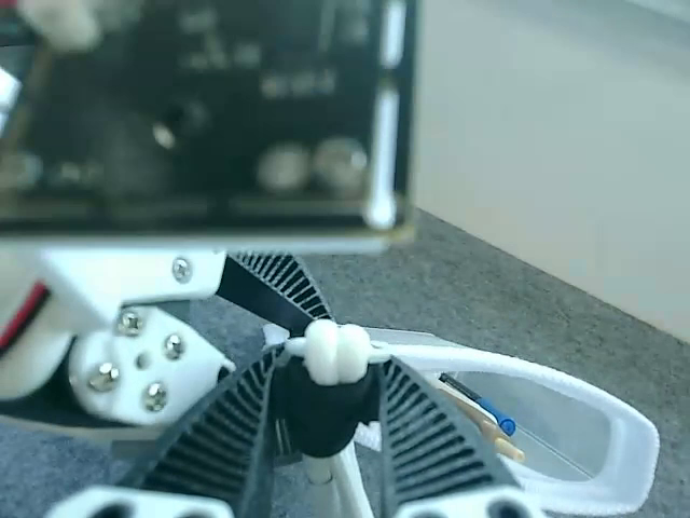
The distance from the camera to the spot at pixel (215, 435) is 3 inches.
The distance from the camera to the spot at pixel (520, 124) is 18 inches.
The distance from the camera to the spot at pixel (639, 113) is 16 inches.
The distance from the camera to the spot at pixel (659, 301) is 19 inches.
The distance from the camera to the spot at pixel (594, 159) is 18 inches.
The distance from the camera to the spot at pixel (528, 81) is 17 inches.
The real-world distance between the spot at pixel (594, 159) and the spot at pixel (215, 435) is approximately 18 inches.
